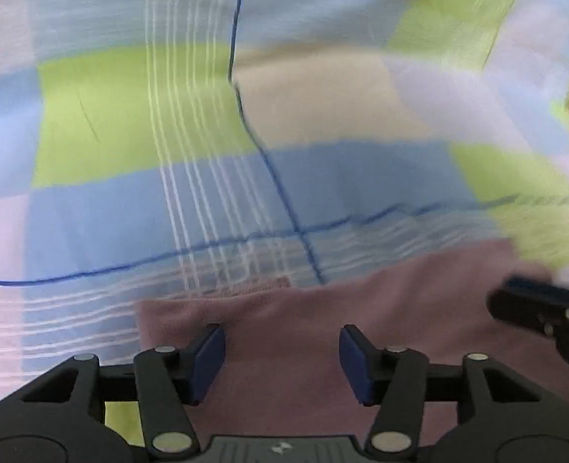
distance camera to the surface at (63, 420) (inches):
2.3
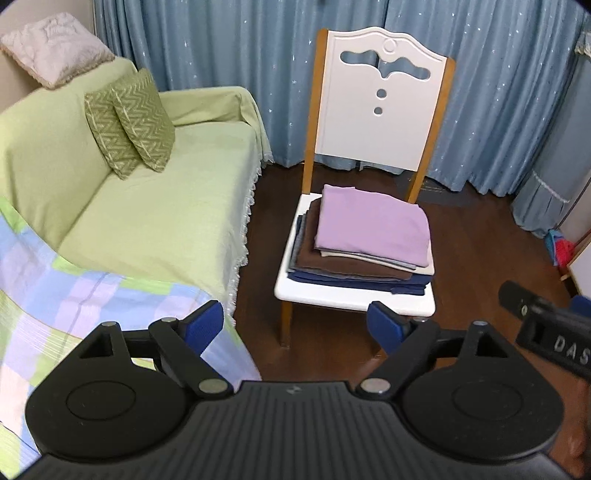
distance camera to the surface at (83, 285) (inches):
21.5
